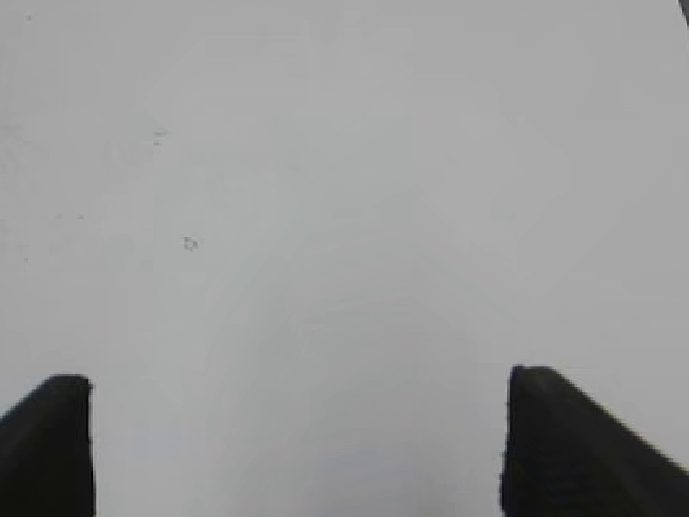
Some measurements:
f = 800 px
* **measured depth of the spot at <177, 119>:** 48.5 cm
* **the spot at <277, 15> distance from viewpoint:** 55.4 cm
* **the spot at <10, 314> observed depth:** 39.3 cm
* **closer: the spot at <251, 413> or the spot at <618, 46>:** The spot at <251, 413>
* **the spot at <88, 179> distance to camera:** 45.0 cm
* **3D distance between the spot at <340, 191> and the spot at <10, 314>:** 19.1 cm
